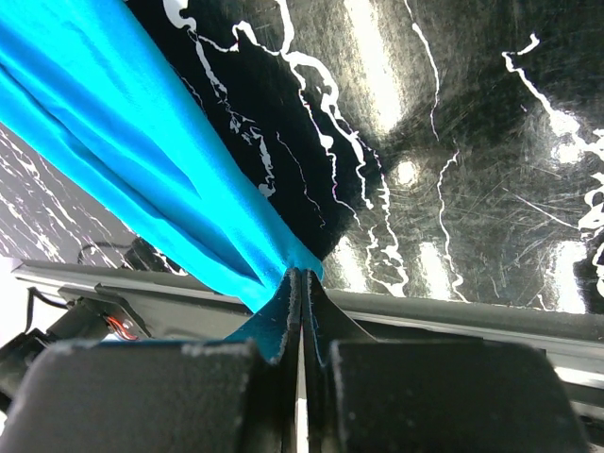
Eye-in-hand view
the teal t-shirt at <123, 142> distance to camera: 23.4 cm
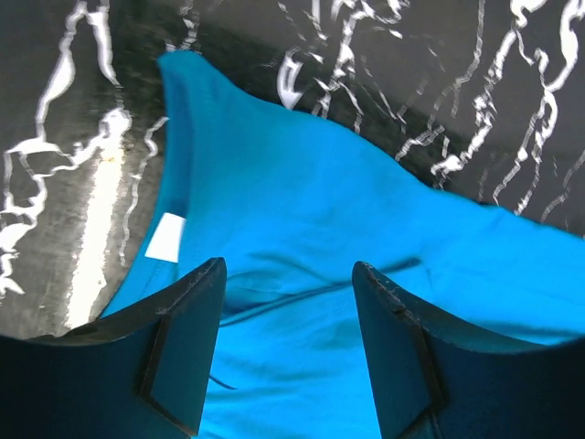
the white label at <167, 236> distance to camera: 19.0 cm
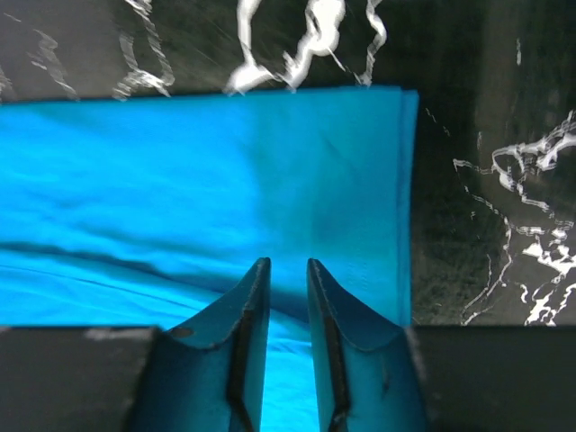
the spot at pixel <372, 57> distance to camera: 12.1 cm
